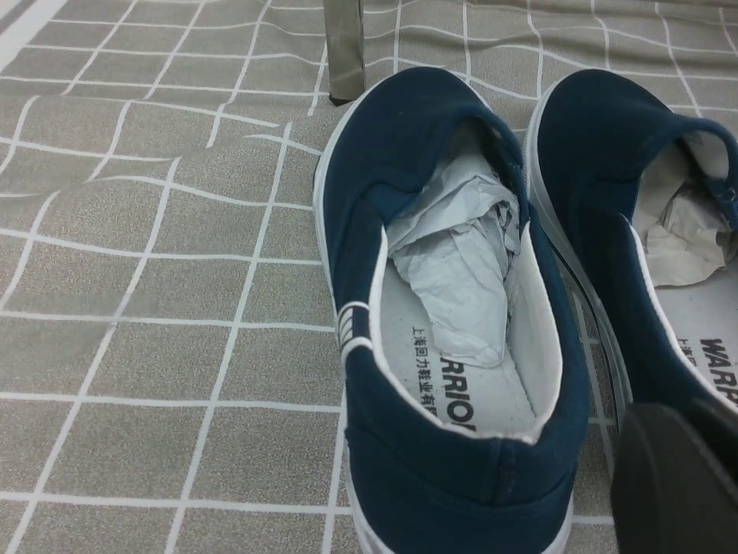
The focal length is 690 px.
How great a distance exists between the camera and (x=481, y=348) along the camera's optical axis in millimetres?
240

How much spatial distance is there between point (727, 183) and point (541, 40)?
0.833ft

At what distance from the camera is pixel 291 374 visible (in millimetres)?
268

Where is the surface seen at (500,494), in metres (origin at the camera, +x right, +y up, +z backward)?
(0.030, -0.050, -0.158)

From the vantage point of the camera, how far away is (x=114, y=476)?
0.24 metres

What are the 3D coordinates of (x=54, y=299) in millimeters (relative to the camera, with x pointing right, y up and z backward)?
(-129, -9, -294)

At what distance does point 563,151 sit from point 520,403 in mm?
117

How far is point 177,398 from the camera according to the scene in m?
0.26

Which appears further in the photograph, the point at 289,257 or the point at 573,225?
the point at 289,257

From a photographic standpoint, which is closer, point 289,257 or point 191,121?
point 289,257

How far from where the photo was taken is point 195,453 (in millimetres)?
244

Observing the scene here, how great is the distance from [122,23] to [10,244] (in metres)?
0.23

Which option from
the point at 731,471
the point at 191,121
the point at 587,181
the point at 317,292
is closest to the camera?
the point at 731,471

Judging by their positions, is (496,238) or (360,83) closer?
(496,238)

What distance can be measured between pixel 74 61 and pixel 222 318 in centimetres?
24.9

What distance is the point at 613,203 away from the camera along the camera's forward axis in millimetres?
246

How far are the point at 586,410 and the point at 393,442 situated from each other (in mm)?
50

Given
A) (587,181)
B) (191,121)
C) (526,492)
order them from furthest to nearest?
(191,121)
(587,181)
(526,492)

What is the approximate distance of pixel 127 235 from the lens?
0.32m

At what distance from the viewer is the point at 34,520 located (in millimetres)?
228

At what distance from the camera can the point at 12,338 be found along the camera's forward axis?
0.28m

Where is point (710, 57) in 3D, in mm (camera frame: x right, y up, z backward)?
(227, 146, -454)

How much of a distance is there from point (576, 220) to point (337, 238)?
0.10m
